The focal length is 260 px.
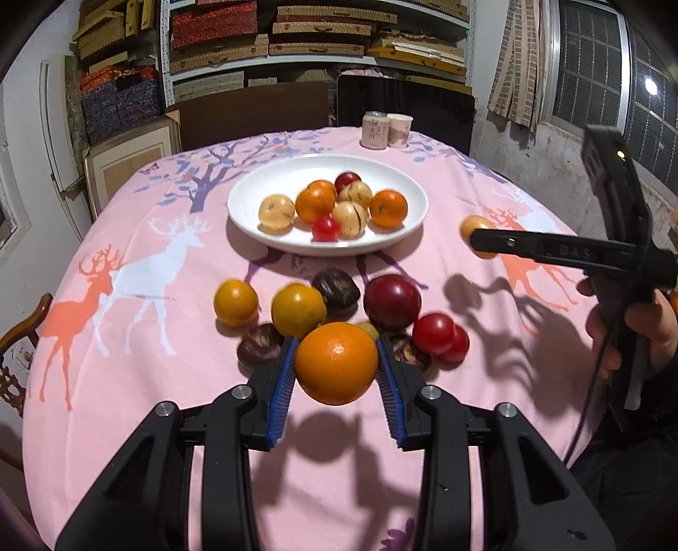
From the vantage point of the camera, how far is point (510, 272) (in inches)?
10.46

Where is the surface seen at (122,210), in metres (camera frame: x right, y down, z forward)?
(-0.387, -0.125, 0.344)

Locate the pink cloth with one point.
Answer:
[140, 382]

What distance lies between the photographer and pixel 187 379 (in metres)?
0.160

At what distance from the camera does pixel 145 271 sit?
0.240m

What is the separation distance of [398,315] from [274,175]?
12.23 inches

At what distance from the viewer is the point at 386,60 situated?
1128mm

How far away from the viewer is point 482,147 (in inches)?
58.63

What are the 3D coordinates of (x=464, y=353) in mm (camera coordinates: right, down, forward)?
(98, 56, 174)

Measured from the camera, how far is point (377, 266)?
0.265m

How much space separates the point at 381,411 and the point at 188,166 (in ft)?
1.978

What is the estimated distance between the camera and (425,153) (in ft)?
1.844

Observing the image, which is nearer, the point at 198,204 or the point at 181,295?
the point at 181,295

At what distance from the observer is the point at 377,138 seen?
0.555 m

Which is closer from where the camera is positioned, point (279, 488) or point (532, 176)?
point (279, 488)

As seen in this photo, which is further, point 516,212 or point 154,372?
point 516,212

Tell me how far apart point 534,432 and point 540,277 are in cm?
30.0

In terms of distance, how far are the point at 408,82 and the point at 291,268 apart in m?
1.519
